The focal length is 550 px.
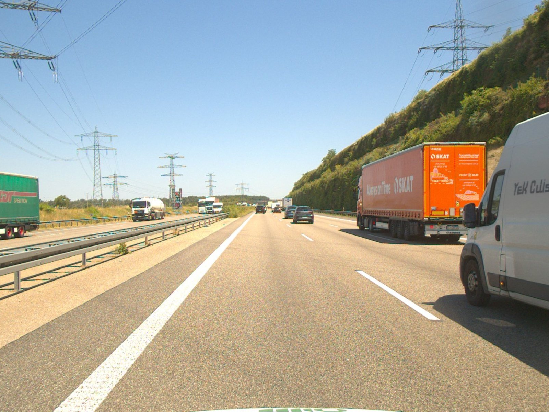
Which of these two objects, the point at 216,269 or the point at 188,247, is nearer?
the point at 216,269

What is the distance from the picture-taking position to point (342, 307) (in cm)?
852

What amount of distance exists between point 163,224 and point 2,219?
12.9 m

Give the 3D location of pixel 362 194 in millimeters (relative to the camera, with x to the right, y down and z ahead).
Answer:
(5842, -731, 36621)

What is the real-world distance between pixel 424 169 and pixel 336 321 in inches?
640

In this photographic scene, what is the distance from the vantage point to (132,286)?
10.6 m

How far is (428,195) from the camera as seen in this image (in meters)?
22.2

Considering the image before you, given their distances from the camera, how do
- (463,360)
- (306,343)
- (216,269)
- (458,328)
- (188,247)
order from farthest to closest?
1. (188,247)
2. (216,269)
3. (458,328)
4. (306,343)
5. (463,360)

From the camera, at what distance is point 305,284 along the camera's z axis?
35.9 feet

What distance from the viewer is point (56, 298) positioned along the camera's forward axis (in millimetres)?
9330

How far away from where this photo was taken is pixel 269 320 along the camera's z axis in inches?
294

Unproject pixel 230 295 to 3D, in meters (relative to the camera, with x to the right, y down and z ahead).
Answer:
(-0.75, 1.47, 9.57)

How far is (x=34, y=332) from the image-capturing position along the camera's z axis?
6.75m

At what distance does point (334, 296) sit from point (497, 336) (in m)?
3.41

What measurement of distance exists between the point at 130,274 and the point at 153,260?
323 cm

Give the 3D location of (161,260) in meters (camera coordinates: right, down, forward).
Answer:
(-3.16, 1.46, 15.44)

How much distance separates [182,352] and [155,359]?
0.94ft

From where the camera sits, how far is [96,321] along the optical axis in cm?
728

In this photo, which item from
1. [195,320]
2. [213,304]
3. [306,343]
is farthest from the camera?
[213,304]

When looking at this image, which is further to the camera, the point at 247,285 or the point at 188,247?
the point at 188,247

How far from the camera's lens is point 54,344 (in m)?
6.13

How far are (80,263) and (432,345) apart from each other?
38.1 ft

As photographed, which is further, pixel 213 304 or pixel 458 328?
pixel 213 304
